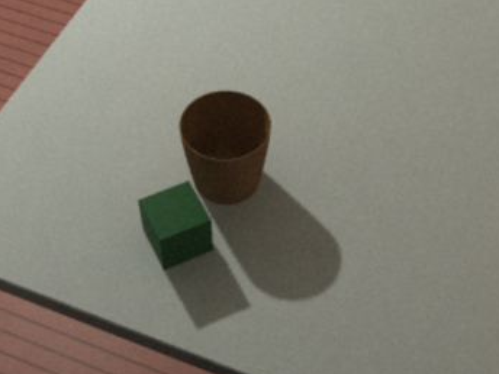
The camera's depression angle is 53 degrees.
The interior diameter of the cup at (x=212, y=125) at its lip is 4 inches.
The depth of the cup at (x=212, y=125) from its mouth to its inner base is 4 inches.
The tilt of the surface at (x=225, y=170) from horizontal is 85 degrees.
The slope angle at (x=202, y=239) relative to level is 90 degrees.
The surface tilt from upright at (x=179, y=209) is 90 degrees.
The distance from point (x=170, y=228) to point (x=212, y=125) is 6 inches.
